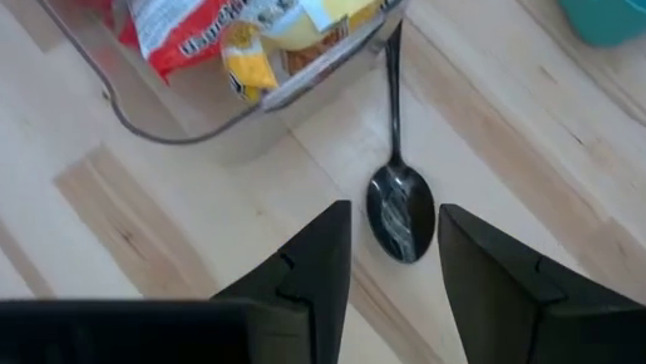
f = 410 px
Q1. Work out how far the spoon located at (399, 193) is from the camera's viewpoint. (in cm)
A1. 25.6 cm

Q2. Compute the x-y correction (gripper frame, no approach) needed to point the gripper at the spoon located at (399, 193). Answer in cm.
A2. 1.5 cm to the right; 6.0 cm down

